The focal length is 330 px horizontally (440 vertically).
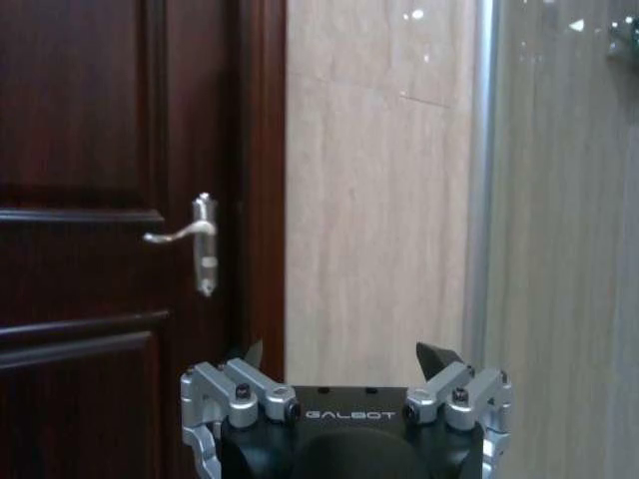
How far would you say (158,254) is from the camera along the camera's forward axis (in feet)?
1.884

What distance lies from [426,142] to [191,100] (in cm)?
48.6

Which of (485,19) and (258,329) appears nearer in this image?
(258,329)

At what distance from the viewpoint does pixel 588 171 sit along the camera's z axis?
1071mm

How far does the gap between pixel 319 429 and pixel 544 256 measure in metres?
1.082

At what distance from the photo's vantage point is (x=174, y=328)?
0.592 metres

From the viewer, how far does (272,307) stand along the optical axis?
0.557 metres

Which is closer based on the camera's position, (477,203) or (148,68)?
(148,68)

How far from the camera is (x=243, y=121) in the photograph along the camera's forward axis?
554mm

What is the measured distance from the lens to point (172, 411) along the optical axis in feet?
1.966

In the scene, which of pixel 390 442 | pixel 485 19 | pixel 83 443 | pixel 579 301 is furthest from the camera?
pixel 579 301

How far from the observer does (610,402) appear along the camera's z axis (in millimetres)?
1181

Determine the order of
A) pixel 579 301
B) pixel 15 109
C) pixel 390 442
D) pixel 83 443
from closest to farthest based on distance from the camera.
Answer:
pixel 390 442 → pixel 15 109 → pixel 83 443 → pixel 579 301

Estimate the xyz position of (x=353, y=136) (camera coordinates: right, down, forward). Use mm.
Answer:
(54, -153, 636)

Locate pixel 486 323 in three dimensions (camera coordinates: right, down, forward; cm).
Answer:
(39.1, 15.2, 79.4)

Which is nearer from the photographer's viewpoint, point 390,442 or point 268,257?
point 390,442

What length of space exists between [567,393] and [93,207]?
4.476 ft

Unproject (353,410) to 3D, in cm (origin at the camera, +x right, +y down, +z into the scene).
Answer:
(1.1, 5.2, 13.2)

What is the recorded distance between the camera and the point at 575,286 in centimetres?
106.8

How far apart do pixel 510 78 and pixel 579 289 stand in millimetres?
614

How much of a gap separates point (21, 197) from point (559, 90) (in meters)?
1.283

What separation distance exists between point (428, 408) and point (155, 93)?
23.55 inches

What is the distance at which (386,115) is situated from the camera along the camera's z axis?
0.670 metres
